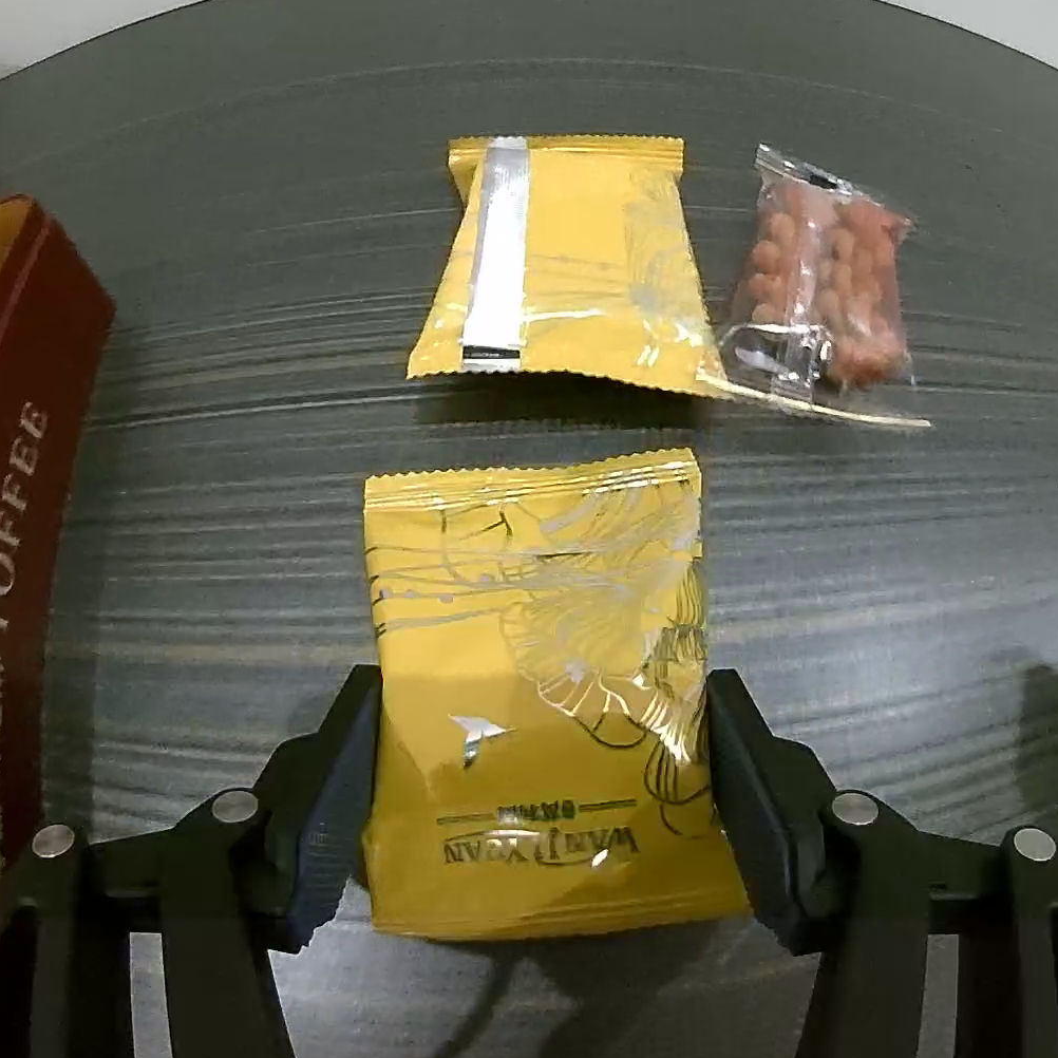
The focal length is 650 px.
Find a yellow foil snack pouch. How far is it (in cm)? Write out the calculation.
Pixel: (542, 764)
Endpoints: (382, 713), (702, 684)
Apparent span = sqrt((702 - 382)**2 + (713 - 684)**2) = 321 px
Physical span ~ 5.3 cm
Depth = focal length * physical span / apparent span = 650 * 5.3 / 321 = 10.7 cm
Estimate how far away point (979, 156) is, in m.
0.218
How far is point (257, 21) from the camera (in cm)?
24.8
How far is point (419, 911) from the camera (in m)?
0.092
